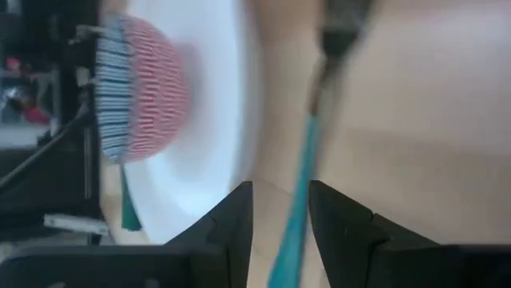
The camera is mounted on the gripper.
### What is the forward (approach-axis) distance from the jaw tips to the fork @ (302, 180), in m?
About 0.034 m, forward only.

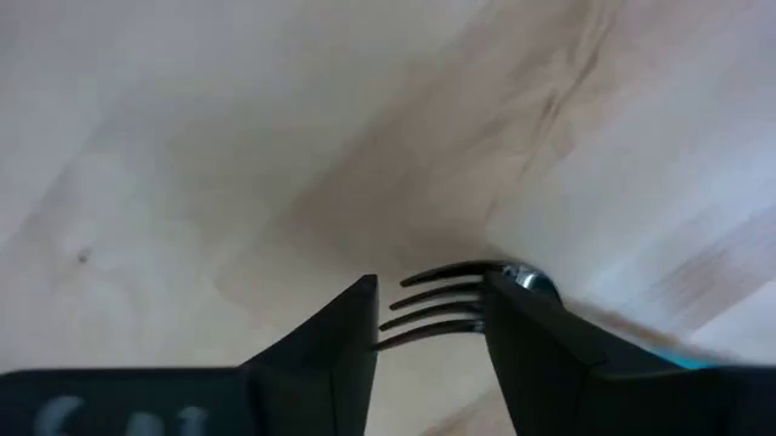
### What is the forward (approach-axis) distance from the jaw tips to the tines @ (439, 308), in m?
About 0.011 m, forward only.

